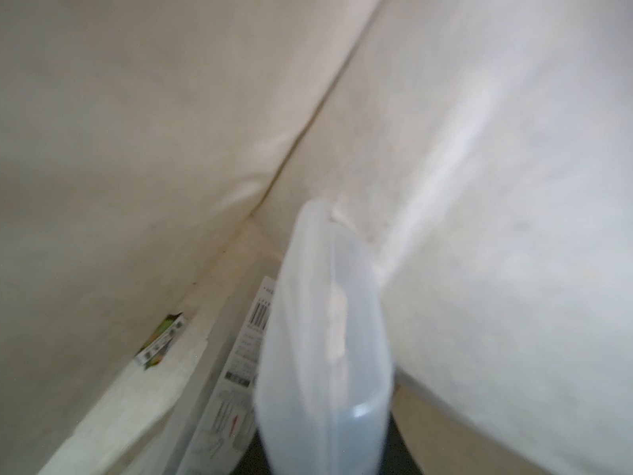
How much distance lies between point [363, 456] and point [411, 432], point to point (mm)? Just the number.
96

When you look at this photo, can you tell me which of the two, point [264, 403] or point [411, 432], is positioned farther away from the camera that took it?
point [411, 432]

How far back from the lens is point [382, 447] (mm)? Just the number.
64

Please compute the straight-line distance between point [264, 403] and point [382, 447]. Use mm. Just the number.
37

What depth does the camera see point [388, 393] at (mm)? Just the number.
86

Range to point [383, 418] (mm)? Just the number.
72

